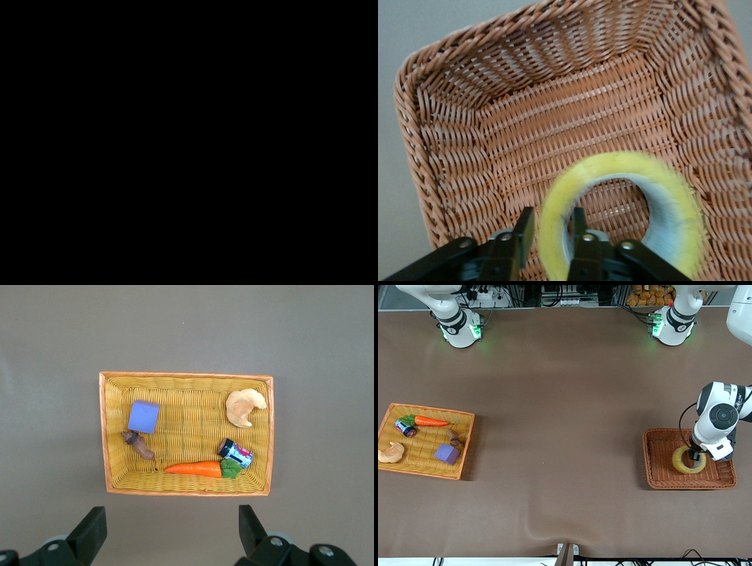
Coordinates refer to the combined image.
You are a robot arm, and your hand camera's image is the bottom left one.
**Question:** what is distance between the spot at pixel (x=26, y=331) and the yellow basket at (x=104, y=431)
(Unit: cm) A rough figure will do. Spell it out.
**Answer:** thirty-three centimetres

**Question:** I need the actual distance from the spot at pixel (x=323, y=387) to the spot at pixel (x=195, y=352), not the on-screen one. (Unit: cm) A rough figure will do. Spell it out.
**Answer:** thirty-four centimetres

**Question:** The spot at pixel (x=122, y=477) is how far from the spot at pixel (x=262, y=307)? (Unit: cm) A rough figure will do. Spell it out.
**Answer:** fifty-five centimetres

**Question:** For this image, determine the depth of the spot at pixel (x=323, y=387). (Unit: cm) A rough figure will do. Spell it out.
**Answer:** fifty-eight centimetres

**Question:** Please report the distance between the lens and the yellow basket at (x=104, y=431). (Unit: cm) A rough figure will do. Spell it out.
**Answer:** fifty-one centimetres

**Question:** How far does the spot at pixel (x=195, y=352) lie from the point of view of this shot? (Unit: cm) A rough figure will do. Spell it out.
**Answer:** fifty-six centimetres

